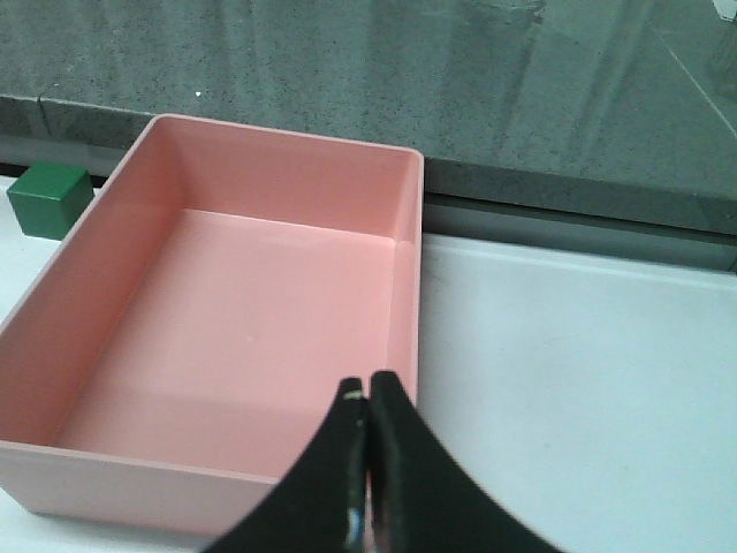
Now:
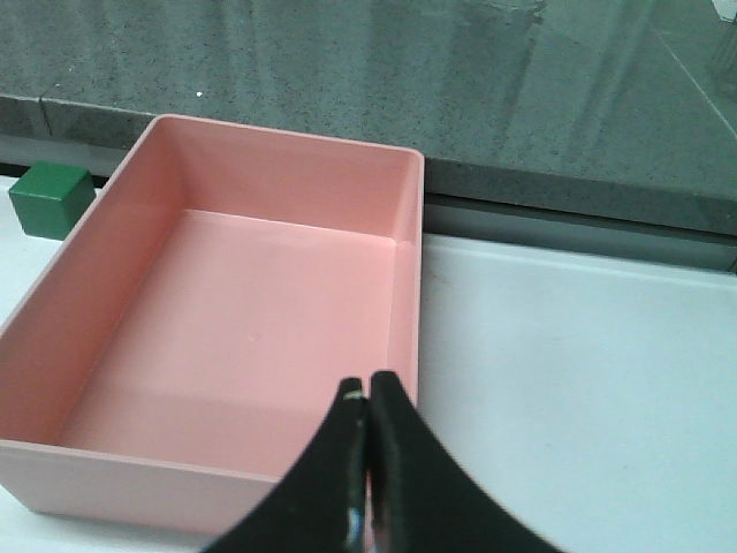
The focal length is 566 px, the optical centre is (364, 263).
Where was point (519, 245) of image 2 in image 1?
[519, 245]
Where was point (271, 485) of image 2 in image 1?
[270, 486]
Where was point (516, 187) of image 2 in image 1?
[516, 186]
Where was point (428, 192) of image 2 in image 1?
[428, 192]
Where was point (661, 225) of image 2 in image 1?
[661, 224]
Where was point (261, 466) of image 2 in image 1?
[260, 466]
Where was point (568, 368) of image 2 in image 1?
[568, 368]
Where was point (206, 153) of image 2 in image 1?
[205, 153]
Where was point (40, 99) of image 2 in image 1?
[39, 99]
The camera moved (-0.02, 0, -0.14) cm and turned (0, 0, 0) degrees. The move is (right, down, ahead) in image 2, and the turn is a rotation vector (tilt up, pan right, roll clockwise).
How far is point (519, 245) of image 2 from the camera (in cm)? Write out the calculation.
Match in image 1: (519, 245)
Lens distortion: small
Without the rotation = (519, 245) rotated by (0, 0, 0) degrees = (519, 245)
Shift in x = 519 - 519 = 0 px, too small to triangulate
Estimated depth: about 59.3 cm
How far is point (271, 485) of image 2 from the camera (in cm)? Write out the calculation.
Match in image 1: (270, 486)
Lens distortion: small
Without the rotation = (270, 486) rotated by (0, 0, 0) degrees = (270, 486)
Shift in x = 270 - 271 = -1 px, too small to triangulate
Estimated depth: about 27.8 cm
